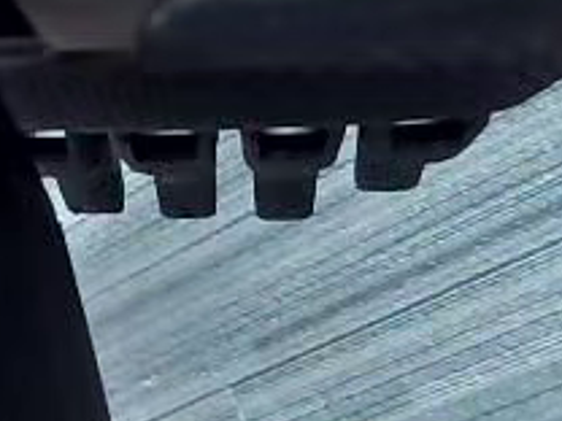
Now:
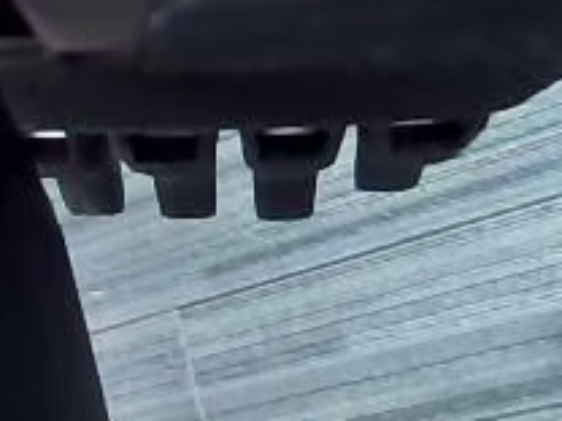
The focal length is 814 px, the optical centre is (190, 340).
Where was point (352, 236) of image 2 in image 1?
[400, 289]
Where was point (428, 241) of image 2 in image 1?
[478, 283]
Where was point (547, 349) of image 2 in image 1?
out of view
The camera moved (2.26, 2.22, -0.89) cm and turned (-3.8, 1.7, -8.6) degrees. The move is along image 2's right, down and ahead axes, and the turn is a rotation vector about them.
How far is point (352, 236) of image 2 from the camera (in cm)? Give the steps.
In image 1: (400, 289)
Lens distortion: small
Corrected for the turn = (400, 289) rotated by (3.8, -1.7, 8.6) degrees = (385, 265)
Disparity in x = 385 - 352 = 33 px
Pixels from centre = 385 - 190 = 195 px
Depth = (focal length * move right - pixels from centre * move ahead) / disparity = (814 * 2.26 - 195 * (-0.89)) / 33 = (1839.64 - (-173.55)) / 33 = 2013.19 / 33 = 61.0 cm
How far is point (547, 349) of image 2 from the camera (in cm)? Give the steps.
In image 1: out of view, so can't triangulate
Depth by eye ~ 55.9 cm
